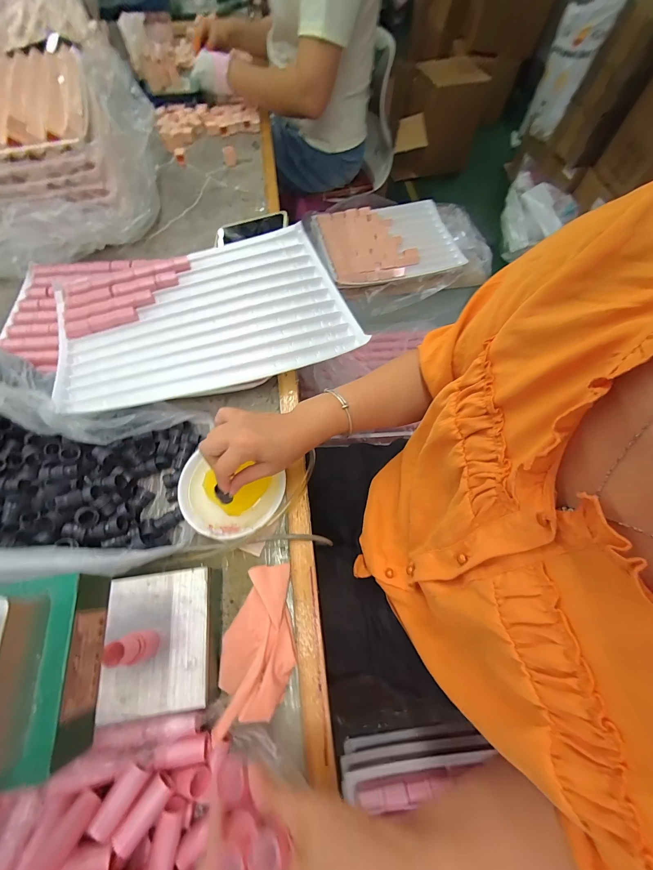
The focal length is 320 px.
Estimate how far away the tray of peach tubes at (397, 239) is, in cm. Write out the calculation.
Endpoints: (320, 254), (449, 232)
True size: about 39.5 cm
Size in the image = sqrt((449 - 320)^2 + (254 - 232)^2) = 131 px
Distance = focal length * true size / size in the image = 320 * 39.5 / 131 = 96.5 cm
